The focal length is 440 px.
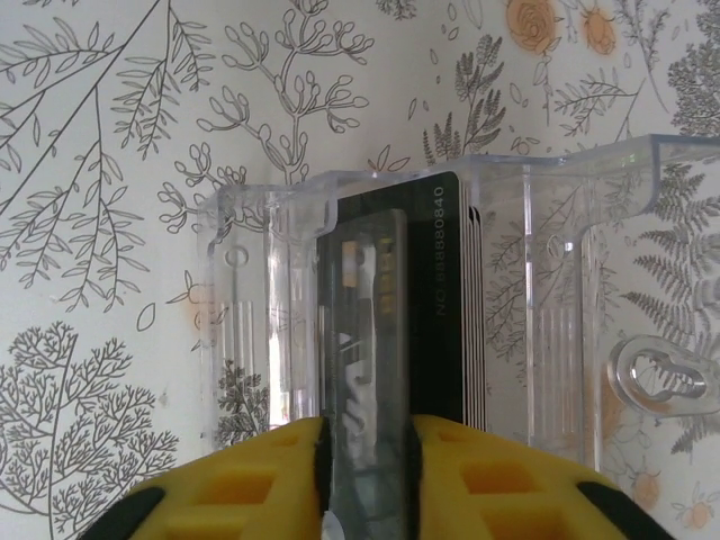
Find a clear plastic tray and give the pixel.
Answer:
(540, 294)

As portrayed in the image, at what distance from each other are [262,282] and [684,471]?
9.20 inches

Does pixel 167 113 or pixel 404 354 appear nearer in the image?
pixel 404 354

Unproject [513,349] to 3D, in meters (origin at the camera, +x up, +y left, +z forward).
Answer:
(-0.034, -0.064, 0.186)

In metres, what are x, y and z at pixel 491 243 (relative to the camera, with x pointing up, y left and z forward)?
(0.011, -0.053, 0.182)

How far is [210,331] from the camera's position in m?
0.144

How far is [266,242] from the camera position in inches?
5.92

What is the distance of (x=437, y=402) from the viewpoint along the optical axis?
0.292 feet

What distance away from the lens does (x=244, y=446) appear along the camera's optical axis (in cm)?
7.6

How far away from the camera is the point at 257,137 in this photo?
0.149 metres

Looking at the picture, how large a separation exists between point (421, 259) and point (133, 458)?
0.371ft

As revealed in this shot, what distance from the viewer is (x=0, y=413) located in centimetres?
12.5

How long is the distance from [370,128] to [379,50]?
0.031 m

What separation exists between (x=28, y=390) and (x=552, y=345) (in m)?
0.193

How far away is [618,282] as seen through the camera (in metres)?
0.207

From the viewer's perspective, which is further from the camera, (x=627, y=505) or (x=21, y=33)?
(x=21, y=33)

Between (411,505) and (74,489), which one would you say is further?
(74,489)

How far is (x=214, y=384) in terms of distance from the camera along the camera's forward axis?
144 mm
